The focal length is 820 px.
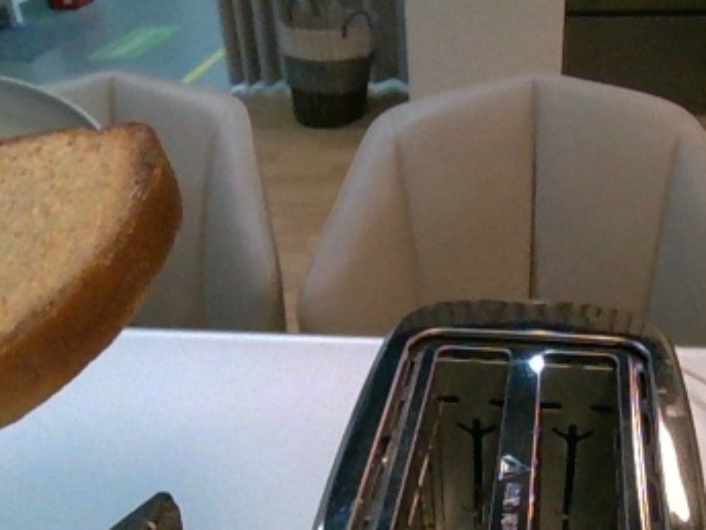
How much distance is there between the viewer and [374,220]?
83.8 cm

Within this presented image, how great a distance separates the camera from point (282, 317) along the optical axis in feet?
2.740

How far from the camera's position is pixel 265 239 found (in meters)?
0.858

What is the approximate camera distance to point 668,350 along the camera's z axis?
0.360 metres

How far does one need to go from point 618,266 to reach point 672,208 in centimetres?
8.1

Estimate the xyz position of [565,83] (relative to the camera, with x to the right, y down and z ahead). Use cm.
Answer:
(23.2, -19.7, 89.1)

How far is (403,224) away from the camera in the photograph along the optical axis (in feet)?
2.849

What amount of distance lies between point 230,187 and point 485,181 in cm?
26.8

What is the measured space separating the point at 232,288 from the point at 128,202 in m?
0.615

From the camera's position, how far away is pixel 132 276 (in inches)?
8.55

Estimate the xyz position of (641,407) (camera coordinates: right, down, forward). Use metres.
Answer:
(0.118, 0.058, 0.321)

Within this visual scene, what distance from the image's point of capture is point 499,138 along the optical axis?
87.9 centimetres

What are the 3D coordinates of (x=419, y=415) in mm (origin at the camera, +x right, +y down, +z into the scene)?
(28, 64, 341)

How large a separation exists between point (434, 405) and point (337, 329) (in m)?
0.436

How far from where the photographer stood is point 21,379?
0.653ft

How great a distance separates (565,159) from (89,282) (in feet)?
2.443

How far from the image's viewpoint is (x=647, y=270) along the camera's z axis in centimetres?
84.6
